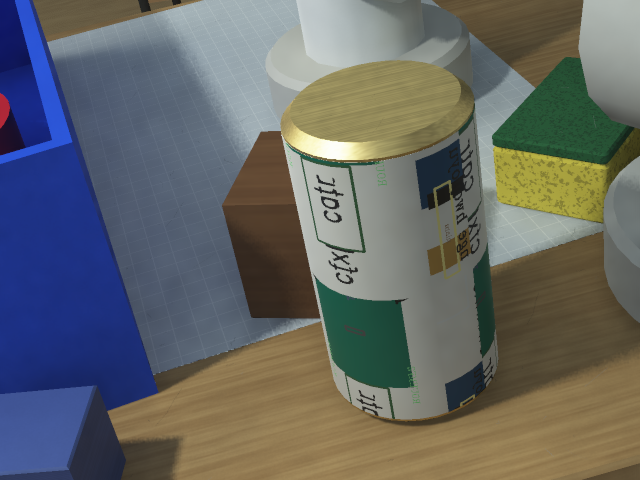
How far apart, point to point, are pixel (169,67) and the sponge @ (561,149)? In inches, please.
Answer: They're about 13.0 inches apart.
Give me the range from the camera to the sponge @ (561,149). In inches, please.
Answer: The camera is 18.2 inches from the sponge @ (561,149).
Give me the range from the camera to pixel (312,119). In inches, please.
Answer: 13.5 inches or so.
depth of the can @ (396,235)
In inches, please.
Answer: That's 13.4 inches.
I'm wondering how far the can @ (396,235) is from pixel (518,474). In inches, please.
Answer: Around 3.8 inches.
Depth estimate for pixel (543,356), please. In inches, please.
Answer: About 16.1 inches.
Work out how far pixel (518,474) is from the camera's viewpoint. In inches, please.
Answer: Around 14.3 inches.
